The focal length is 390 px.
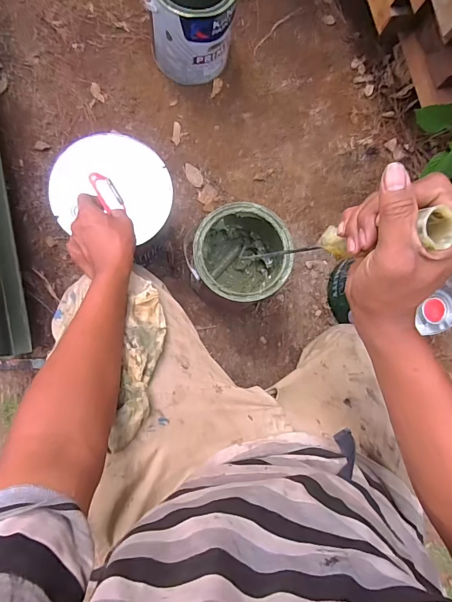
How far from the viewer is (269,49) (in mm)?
878

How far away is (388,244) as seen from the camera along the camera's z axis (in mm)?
263

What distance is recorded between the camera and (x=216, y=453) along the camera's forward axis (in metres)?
0.464

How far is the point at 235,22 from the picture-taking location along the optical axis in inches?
34.31

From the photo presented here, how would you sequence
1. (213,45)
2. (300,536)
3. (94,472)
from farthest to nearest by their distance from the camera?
(213,45)
(94,472)
(300,536)

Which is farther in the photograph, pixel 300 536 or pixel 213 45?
pixel 213 45

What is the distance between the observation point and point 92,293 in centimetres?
45.5

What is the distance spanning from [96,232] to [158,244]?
0.289m

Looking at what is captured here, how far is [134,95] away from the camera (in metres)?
0.829

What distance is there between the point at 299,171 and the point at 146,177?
1.256 feet

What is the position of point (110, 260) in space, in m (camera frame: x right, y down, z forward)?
(-0.146, -0.051, 0.491)

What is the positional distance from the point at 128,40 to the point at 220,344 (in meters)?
0.687

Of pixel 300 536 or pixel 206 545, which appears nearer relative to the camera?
pixel 206 545

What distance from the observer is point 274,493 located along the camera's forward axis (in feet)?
1.116

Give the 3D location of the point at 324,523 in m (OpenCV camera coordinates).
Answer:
(0.082, 0.187, 0.324)

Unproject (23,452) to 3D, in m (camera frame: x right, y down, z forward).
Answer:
(-0.159, 0.119, 0.303)

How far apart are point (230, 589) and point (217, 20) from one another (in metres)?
0.815

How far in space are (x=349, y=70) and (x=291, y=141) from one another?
22.6 centimetres

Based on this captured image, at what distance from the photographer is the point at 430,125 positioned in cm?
74.9

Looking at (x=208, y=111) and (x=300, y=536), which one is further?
(x=208, y=111)

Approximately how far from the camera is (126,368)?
1.487 ft

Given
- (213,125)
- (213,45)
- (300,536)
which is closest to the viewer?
(300,536)

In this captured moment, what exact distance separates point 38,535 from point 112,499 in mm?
217
